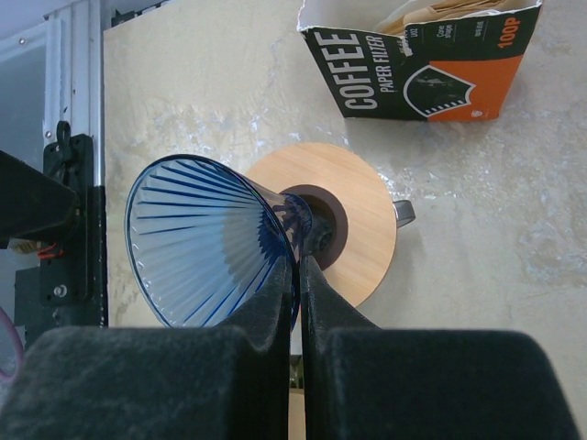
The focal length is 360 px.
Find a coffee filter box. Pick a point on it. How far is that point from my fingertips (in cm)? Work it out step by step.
Where the fingertips would meet: pixel (296, 263), depth ≈ 15.0 cm
Coffee filter box: pixel (447, 64), depth ≈ 23.3 cm
Ahead = object depth − fingertip depth = 23.3 − 15.0 = 8.3 cm
Right of the fingertips ≈ 9.7 cm
Down from the fingertips ≈ -12.0 cm
Distance = √(ahead² + right² + down²) = √(8.3² + 9.7² + (-12.0)²) = 17.5 cm
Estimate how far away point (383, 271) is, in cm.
21.7
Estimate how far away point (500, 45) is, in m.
0.21
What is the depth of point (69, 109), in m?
0.46
